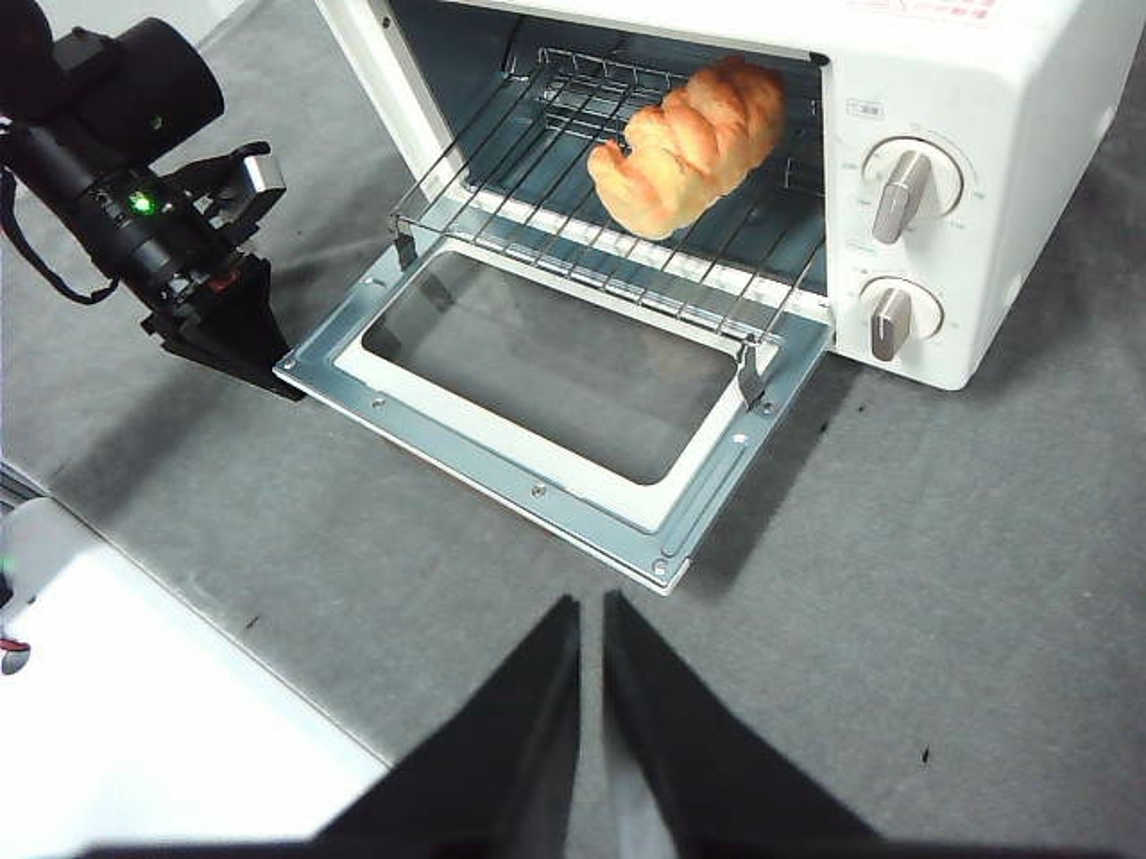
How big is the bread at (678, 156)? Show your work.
Actual size ~ 10.9 cm
Edges: (610, 211), (779, 75)
Size in the image = sqrt((779 - 610)**2 + (211 - 75)**2) = 217 px
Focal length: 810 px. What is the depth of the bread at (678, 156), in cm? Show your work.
Distance from the camera = focal length * actual size / size in the image = 810 * 10.9 / 217 = 40.7 cm
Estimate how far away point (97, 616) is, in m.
0.49
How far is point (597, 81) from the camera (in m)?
0.57
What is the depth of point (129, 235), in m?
0.43
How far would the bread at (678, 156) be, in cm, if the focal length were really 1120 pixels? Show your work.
Distance from the camera = focal length * actual size / size in the image = 1120 * 10.9 / 217 = 56.3 cm
